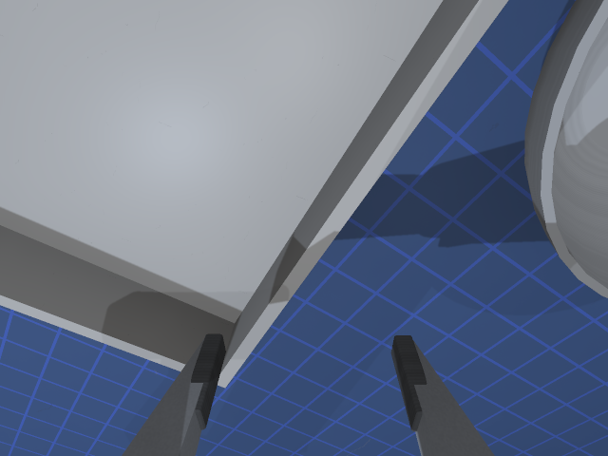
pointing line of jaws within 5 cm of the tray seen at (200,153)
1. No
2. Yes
1.
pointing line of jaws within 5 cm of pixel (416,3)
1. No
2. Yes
1.
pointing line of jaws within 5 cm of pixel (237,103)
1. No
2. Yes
1.
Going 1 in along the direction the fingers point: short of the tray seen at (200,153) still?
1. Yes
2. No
1.
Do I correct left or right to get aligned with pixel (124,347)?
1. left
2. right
1.
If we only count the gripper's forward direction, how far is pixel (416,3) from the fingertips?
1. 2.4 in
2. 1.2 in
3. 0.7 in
1.
